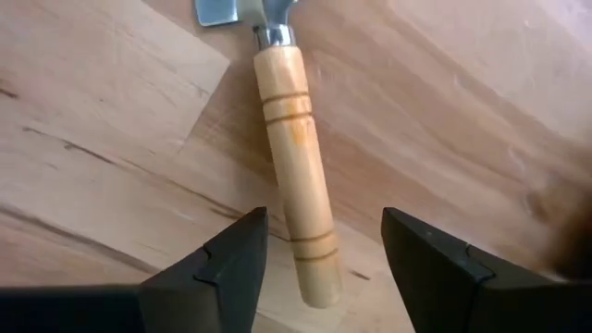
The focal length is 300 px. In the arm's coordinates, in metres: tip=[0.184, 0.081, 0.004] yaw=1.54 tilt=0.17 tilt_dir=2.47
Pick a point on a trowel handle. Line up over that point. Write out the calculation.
Trowel handle: at (278, 60)
Spot straight below the gripper: (330, 217)
Error right in the picture ≈ -0.019 m
Error up in the picture ≈ 0.054 m
Picture right, in the arm's axes = (cos(yaw), sin(yaw)) = (cos(1.54), sin(1.54)) = (0.031, 1.000)
Picture up, in the arm's axes = (-sin(yaw), cos(yaw)) = (-1.000, 0.031)
Move = error right * picture right + error up * picture up = -0.019 * (0.031, 1.000) + 0.054 * (-1.000, 0.031) = (-0.055, -0.017) m
Goal = tip + move = (0.184, 0.081) + (-0.055, -0.017) = (0.129, 0.064) m
Length of the move = sqrt((-0.055)^2 + (-0.017)^2) = 0.058 m
Already lined up (within 0.02 m)? 0.058 >= 0.02, so no
